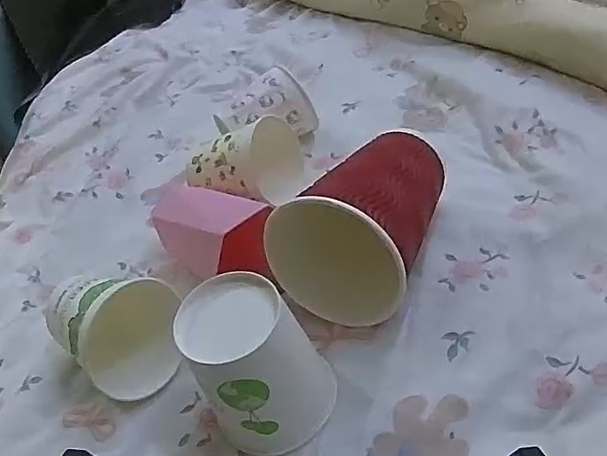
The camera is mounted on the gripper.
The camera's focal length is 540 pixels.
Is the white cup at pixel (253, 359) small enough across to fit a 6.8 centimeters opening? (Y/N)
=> Y
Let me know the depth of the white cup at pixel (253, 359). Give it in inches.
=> about 9.1 inches
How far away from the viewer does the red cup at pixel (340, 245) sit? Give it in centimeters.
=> about 28.6 centimeters
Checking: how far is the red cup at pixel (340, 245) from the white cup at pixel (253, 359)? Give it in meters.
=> about 0.089 meters
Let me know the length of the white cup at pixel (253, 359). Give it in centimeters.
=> about 9.7 centimeters
